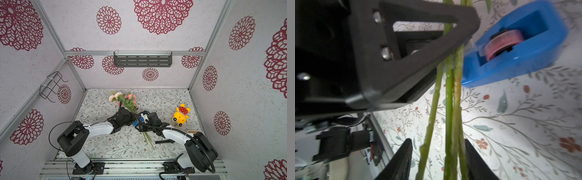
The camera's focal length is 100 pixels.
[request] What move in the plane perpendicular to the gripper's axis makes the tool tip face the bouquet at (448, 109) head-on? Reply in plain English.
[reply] Relative to where the gripper currently aims, the bouquet at (448, 109) lies 0.9 cm to the right and 3.7 cm up.
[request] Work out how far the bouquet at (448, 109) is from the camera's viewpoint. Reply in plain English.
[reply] In this image, the depth of the bouquet at (448, 109) is roughly 8.2 cm.
